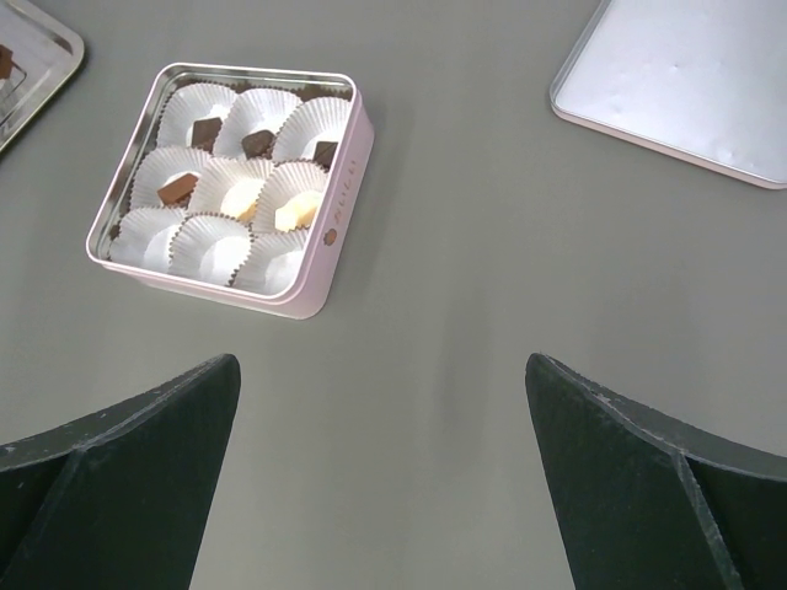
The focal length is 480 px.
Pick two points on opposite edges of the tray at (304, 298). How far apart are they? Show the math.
Actual size ≈ 19.1 cm
Edge pixels: (129, 145), (350, 211)
Size in pixels = √((350 − 129)² + (211 − 145)²) = 231 px
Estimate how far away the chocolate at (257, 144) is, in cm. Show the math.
Actual size ≈ 2.6 cm
Edge pixels: (244, 149), (273, 139)
Size in pixels = √((273 − 244)² + (149 − 139)²) = 31 px
Distance = focal length × actual size / size in pixels = 480 × 2.6 / 31 = 40.3 cm
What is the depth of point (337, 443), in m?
0.336
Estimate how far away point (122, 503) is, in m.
0.084
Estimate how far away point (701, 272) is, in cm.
31.8
